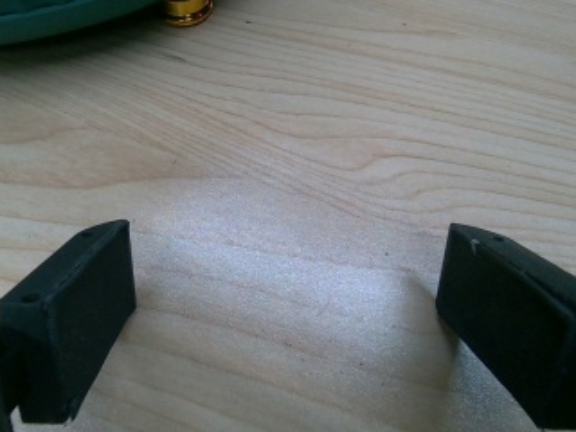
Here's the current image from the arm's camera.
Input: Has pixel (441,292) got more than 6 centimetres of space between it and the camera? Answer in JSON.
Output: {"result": true}
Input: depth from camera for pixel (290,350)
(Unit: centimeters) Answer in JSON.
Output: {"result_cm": 9.8}
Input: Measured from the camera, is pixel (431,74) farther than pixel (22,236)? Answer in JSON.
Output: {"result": true}
